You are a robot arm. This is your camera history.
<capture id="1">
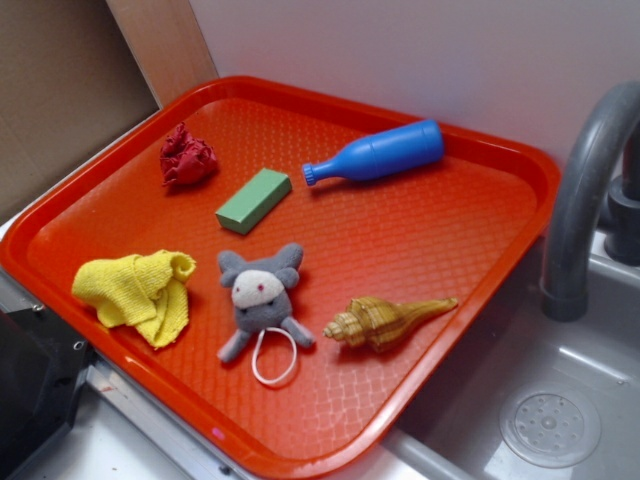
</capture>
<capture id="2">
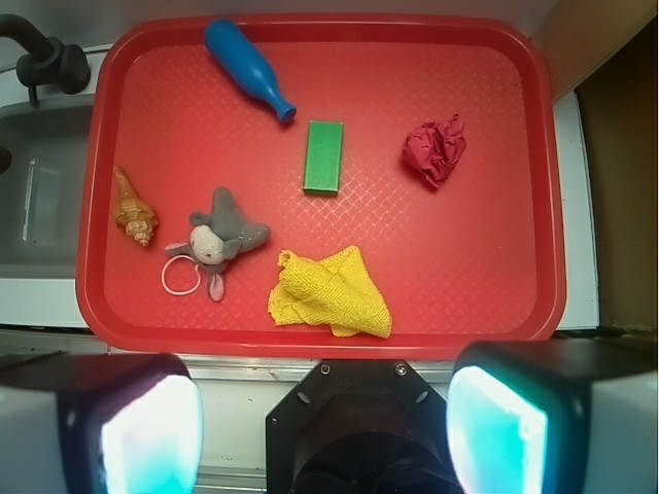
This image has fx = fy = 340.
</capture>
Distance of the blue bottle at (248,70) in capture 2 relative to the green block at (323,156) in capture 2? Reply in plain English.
The distance is about 9.9 centimeters.
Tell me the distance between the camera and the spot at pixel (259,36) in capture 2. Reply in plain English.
31.3 centimeters.
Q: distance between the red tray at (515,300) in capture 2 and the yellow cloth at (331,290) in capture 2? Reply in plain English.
16.5 centimeters
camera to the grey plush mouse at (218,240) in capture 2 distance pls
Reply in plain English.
It's roughly 26.2 centimeters from the lens.
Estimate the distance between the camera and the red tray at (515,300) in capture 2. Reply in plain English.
28.5 centimeters or so.
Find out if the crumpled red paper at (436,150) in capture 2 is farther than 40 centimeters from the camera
no
